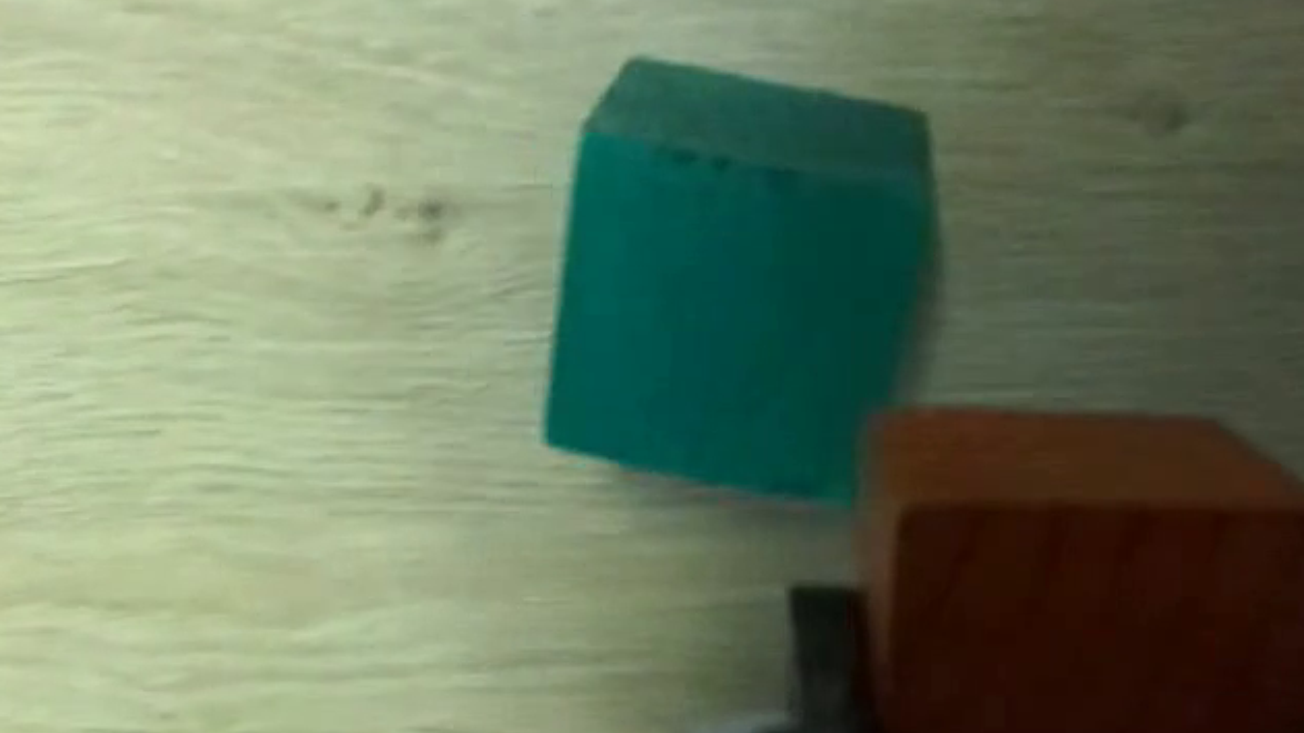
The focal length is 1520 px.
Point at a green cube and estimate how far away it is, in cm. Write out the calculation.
Location: (750, 181)
Edges: (566, 249), (912, 315)
Apparent size = √((912 − 566)² + (315 − 249)²) = 352 px
Physical size ≈ 5.0 cm
Depth = focal length × physical size ÷ apparent size = 1520 × 5.0 ÷ 352 = 21.6 cm
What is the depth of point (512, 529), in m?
0.301
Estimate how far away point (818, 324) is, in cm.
21.8
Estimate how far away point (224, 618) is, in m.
0.315
